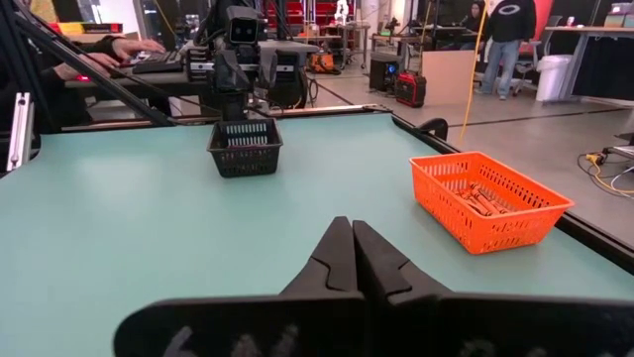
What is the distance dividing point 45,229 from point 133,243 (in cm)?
12.0

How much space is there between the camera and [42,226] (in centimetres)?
38.0

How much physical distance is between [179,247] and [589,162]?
3.460 metres

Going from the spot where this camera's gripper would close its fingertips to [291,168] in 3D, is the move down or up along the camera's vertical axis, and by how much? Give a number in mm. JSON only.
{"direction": "up", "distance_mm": 40}

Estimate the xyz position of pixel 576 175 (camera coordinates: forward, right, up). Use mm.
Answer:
(2540, 2036, 48)

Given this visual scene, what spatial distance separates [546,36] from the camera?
453.1 centimetres

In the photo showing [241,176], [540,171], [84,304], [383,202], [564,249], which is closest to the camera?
[84,304]

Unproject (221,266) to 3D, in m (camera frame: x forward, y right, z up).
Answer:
(0.324, -0.102, -0.086)

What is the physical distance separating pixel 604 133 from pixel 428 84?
197.9 cm

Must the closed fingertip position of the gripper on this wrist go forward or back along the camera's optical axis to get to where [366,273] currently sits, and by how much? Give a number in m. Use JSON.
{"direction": "back", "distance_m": 0.032}

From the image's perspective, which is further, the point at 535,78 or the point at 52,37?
the point at 535,78

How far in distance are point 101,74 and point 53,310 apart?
49.9 cm

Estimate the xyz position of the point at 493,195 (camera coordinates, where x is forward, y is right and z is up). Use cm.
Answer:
(41.8, 22.6, -2.0)

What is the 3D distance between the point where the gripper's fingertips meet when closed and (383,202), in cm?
33.6

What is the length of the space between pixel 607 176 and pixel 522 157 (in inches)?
23.82

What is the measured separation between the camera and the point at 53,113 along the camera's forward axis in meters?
0.627

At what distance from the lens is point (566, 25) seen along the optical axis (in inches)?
170.89

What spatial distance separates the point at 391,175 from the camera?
0.517m

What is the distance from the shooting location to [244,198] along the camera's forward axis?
0.446 metres

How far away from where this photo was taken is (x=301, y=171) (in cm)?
52.6

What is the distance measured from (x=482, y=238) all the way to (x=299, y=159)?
1.096 feet

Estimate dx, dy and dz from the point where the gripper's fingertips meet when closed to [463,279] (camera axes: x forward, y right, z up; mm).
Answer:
(196, 125, -75)

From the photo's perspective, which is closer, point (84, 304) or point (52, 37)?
point (84, 304)

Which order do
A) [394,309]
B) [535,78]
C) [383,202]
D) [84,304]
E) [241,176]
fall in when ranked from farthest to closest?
[535,78], [241,176], [383,202], [84,304], [394,309]

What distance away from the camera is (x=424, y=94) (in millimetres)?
4189

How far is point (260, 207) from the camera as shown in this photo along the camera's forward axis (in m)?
0.425
